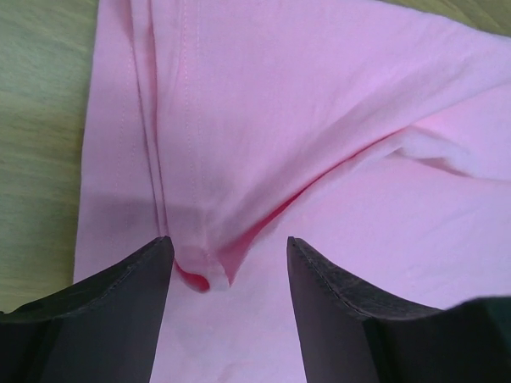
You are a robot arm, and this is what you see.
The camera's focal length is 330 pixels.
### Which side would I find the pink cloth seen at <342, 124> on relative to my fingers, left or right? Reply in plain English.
To line up with the pink cloth seen at <342, 124>, the gripper must shift right.

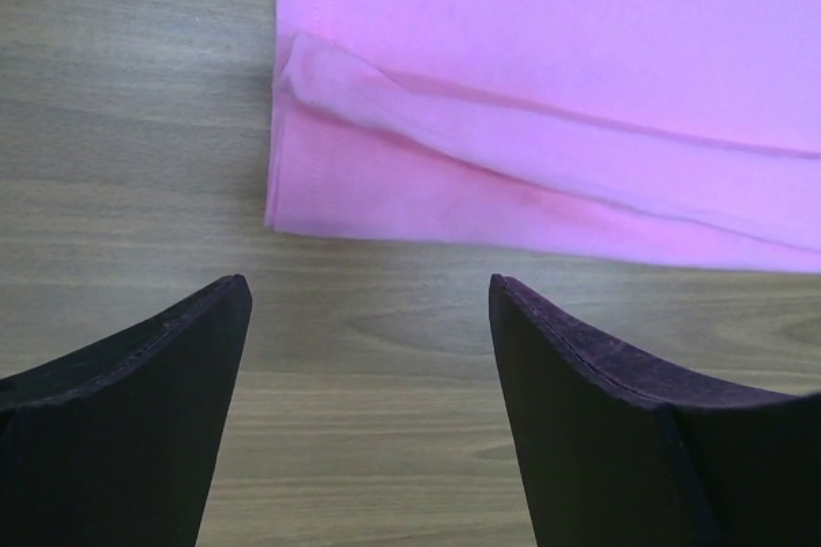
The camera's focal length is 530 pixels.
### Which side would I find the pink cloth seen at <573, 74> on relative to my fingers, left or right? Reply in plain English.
To line up with the pink cloth seen at <573, 74>, the gripper must shift right.

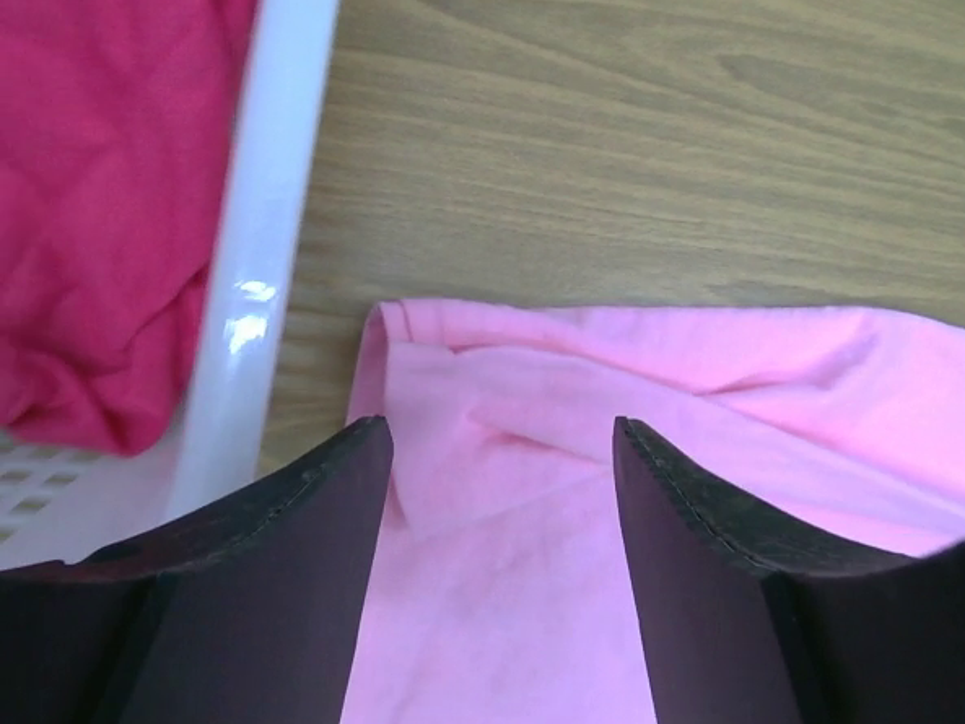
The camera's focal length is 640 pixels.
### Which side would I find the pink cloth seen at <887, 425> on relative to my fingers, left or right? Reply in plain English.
To line up with the pink cloth seen at <887, 425>, the gripper must shift right.

